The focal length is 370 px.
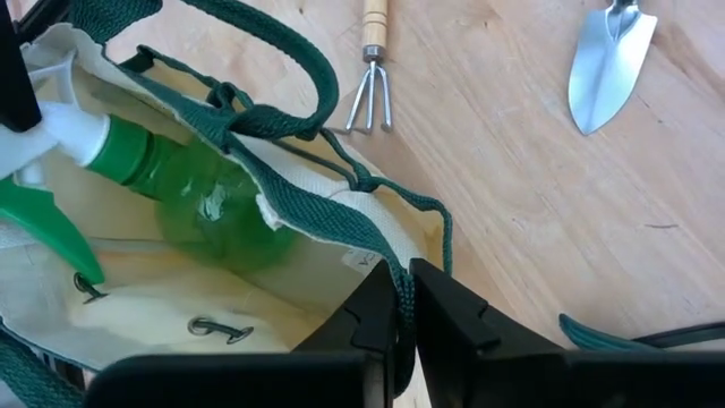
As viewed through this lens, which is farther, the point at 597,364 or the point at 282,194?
the point at 282,194

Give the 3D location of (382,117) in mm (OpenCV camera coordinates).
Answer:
(11, -62, 250)

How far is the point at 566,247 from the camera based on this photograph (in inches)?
7.68

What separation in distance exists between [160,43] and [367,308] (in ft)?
1.286

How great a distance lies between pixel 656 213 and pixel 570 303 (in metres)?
0.062

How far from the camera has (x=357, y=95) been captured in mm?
258

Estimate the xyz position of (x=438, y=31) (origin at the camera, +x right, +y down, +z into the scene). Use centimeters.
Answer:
(4.9, -11.8, 24.5)

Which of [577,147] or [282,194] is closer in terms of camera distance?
[282,194]

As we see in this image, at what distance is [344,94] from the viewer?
10.41 inches

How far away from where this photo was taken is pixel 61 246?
149 mm

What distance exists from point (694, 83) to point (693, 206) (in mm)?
64

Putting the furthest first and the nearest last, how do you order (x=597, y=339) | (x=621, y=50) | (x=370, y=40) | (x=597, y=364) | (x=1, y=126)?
(x=370, y=40)
(x=621, y=50)
(x=597, y=339)
(x=1, y=126)
(x=597, y=364)

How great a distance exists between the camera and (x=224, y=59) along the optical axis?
318 mm

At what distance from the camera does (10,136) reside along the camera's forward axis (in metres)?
0.141

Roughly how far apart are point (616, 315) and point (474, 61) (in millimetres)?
165

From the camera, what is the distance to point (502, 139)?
0.713ft

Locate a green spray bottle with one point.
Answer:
(194, 194)

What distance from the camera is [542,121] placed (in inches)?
8.29
